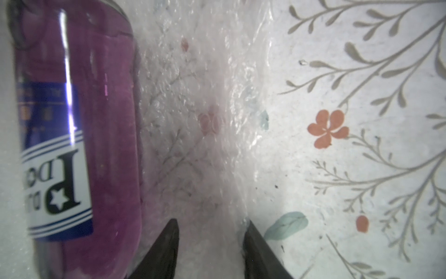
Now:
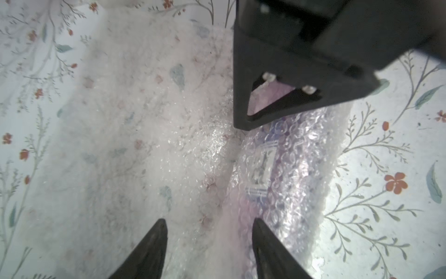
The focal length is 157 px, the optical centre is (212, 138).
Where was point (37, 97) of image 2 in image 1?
out of view
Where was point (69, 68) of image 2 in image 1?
out of view
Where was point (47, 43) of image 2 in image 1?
out of view
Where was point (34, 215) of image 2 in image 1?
out of view
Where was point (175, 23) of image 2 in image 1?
out of view
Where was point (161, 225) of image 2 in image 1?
on the gripper
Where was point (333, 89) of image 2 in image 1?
moved
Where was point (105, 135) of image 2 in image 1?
out of view
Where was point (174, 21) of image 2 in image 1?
out of view
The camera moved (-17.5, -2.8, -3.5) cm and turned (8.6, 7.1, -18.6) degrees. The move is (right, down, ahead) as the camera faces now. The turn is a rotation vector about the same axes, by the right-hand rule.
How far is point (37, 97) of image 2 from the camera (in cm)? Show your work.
Same point in image 1: out of view, so can't triangulate
Depth by eye ≈ 21.9 cm
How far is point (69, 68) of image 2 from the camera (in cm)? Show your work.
Same point in image 1: out of view, so can't triangulate
Depth by eye ≈ 21.4 cm
